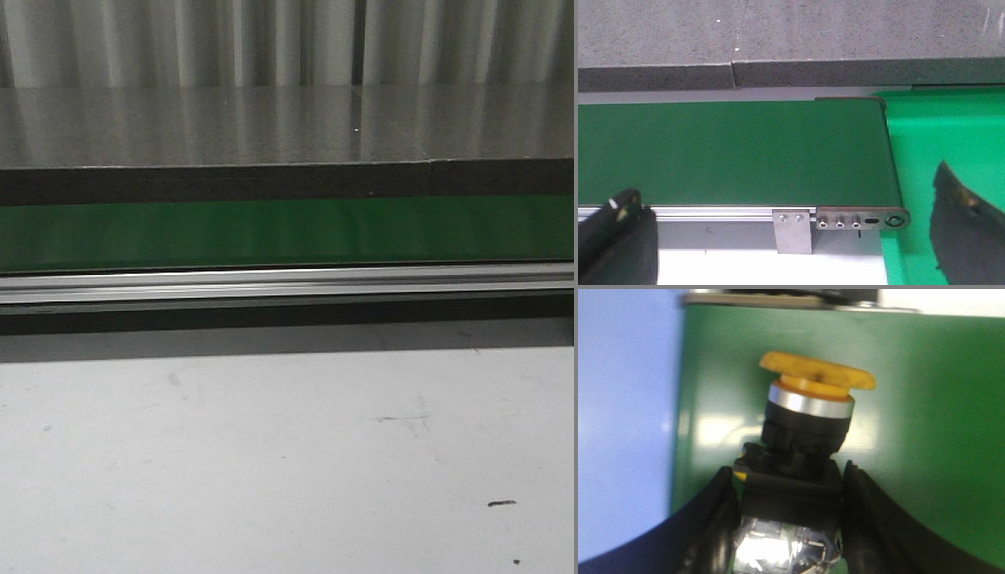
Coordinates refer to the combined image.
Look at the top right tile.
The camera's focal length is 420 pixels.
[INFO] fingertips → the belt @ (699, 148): 338 mm
